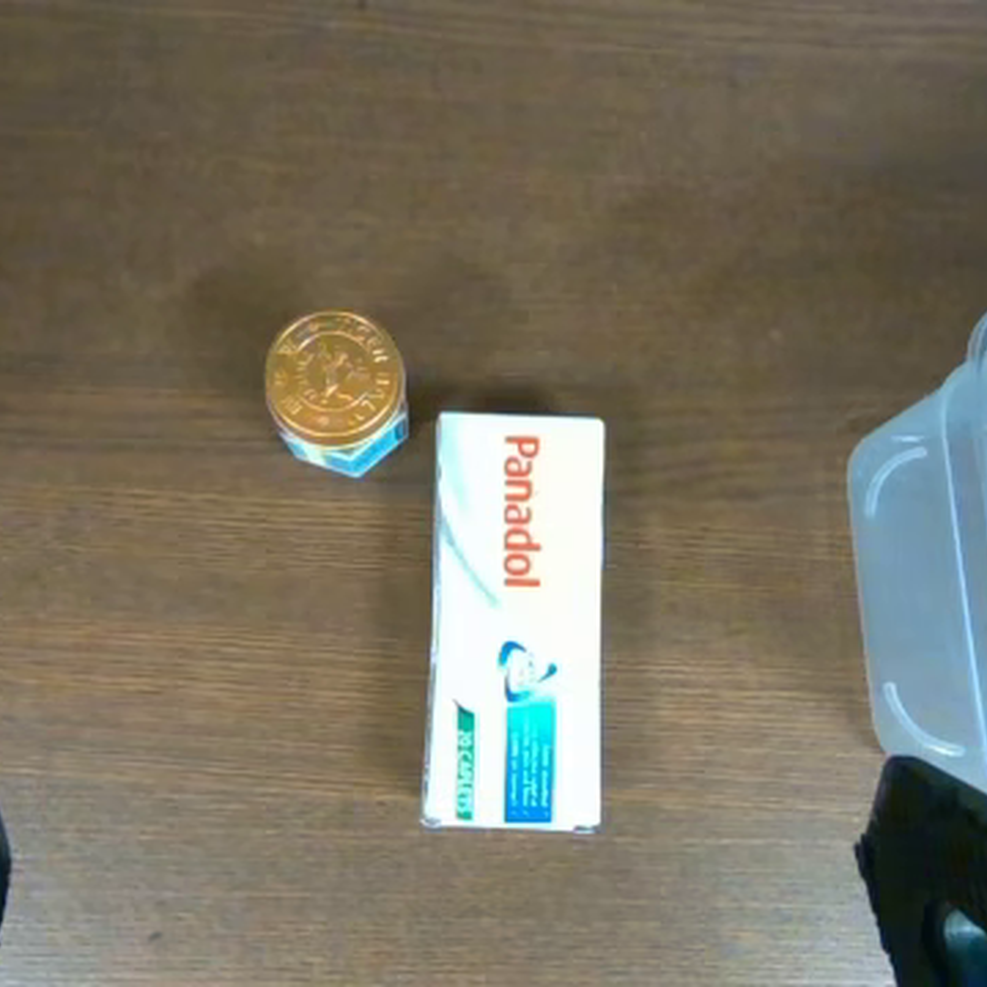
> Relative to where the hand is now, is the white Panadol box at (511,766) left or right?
Going by the photo, right.
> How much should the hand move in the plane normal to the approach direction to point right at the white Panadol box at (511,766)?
It's 1.9 cm to the right and 10.7 cm down in the gripper's frame.
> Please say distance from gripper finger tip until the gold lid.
17.3 cm.
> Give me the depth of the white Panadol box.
Around 25.1 cm.
